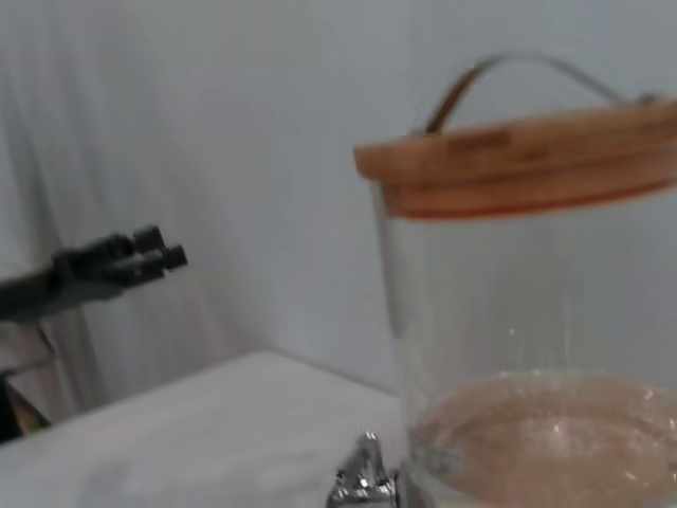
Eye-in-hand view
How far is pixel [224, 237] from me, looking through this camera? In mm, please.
992
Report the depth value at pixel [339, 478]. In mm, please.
385
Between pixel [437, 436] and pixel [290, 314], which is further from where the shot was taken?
pixel [290, 314]
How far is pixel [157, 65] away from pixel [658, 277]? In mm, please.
829
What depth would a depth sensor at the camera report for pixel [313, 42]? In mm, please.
700
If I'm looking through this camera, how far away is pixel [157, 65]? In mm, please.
1022
